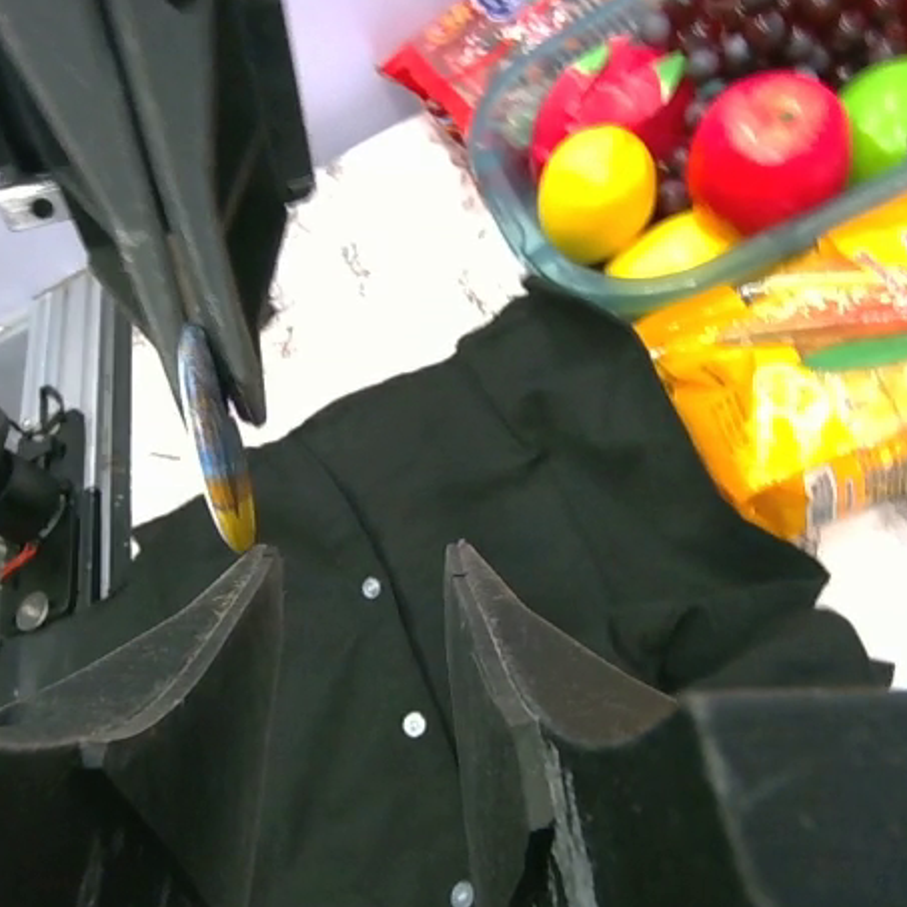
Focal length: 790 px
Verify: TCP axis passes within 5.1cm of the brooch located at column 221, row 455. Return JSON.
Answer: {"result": true}
